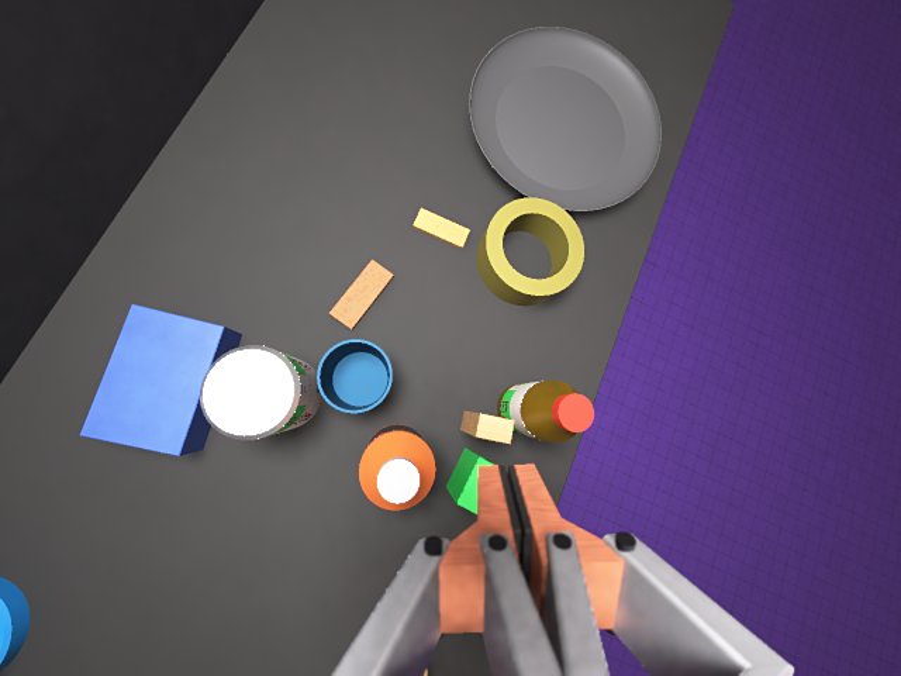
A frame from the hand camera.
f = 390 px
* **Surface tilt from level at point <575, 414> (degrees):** 0
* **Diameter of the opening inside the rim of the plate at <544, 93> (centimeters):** 25.0
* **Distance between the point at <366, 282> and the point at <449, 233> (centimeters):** 11.3
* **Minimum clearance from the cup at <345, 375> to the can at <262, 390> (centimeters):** 0.7
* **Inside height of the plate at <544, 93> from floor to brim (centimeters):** 2.1
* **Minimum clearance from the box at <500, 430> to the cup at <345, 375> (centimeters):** 8.5
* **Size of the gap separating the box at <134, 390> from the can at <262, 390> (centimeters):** 2.4
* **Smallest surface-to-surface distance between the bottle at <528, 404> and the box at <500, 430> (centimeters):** 0.7
